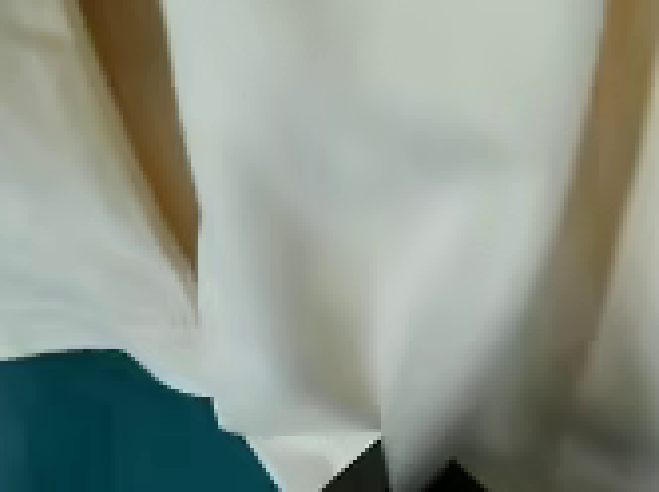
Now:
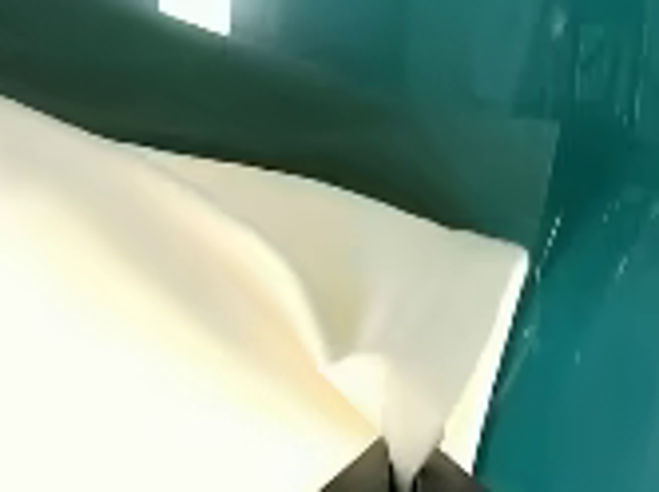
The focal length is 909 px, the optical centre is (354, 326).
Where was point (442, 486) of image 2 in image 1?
on the gripper
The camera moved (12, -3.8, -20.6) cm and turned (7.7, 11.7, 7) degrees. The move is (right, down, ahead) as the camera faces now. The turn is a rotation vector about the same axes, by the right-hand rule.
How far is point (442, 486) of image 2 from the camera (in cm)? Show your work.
Same point in image 1: it moves with the camera, so can't triangulate
Depth by eye ~ 14.0 cm
